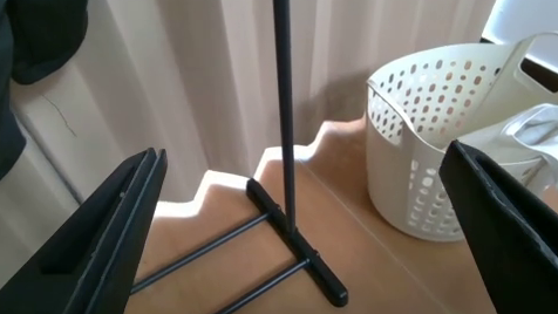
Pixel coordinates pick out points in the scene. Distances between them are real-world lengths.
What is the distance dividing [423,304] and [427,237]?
0.157m

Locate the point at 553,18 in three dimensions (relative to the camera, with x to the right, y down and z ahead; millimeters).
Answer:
(821, -414, 1171)

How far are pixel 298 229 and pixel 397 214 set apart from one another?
0.245m

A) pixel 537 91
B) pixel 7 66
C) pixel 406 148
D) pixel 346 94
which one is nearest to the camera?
pixel 7 66

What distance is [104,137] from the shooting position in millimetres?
804

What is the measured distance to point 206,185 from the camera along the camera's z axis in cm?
108.2

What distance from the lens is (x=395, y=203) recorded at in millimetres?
871

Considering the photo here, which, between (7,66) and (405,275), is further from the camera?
(405,275)

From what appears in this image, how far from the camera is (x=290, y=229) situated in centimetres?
90.4

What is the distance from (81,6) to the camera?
502mm

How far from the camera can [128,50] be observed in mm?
684

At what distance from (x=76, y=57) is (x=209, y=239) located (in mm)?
511

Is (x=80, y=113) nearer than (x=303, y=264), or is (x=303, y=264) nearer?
(x=80, y=113)

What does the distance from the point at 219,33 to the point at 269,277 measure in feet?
1.779

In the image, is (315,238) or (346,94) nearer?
(315,238)

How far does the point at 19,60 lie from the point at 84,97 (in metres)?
0.285

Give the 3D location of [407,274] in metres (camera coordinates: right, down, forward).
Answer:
(0.292, 0.269, 0.866)

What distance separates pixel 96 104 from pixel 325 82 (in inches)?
23.13

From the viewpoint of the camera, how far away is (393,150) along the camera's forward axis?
29.71 inches

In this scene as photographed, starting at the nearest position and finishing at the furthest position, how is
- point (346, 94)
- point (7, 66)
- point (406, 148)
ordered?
1. point (7, 66)
2. point (406, 148)
3. point (346, 94)

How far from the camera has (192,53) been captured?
2.617ft

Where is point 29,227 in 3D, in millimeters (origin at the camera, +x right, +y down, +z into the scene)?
(-527, 150, 795)

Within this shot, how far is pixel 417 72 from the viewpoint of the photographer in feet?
3.117
